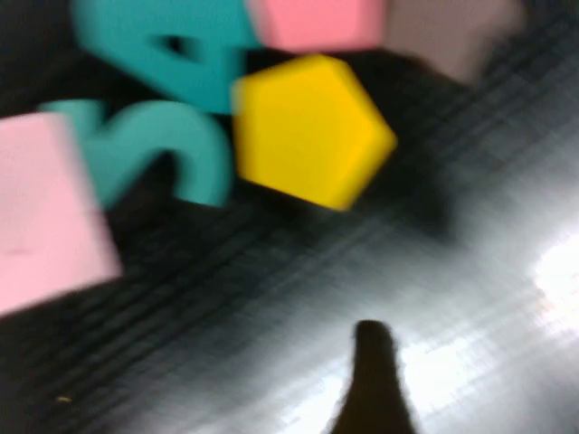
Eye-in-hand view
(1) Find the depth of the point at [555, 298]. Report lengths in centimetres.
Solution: 15.6 centimetres
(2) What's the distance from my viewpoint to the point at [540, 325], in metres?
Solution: 0.157 metres
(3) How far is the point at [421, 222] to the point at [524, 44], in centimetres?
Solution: 5.2 centimetres
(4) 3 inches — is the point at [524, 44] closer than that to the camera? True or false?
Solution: false
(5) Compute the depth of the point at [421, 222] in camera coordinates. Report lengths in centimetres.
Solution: 15.0 centimetres
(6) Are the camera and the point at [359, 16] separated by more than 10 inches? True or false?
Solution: false
